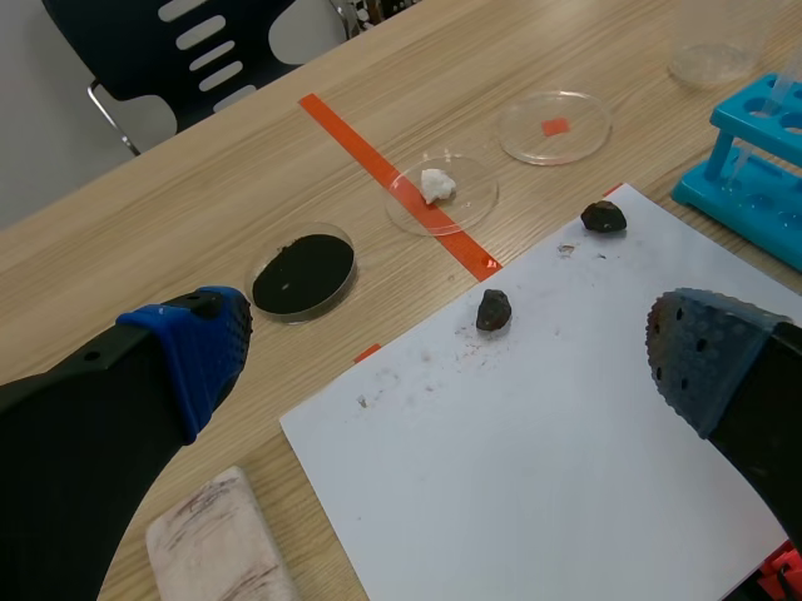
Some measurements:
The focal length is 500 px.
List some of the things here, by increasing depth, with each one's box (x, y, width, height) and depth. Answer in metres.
white paper sheet: [282, 187, 520, 414], 0.276 m
blue test tube rack: [672, 74, 130, 196], 0.304 m
dark rock: [476, 289, 37, 43], 0.309 m
dark rock: [580, 200, 47, 33], 0.333 m
clear plastic cup: [669, 0, 114, 85], 0.378 m
black powder: [252, 234, 103, 80], 0.379 m
petri dish: [246, 223, 111, 100], 0.379 m
white chunk: [421, 169, 35, 36], 0.387 m
petri dish: [386, 150, 113, 87], 0.391 m
petri dish: [496, 91, 116, 74], 0.419 m
black chair: [43, 0, 251, 155], 1.009 m

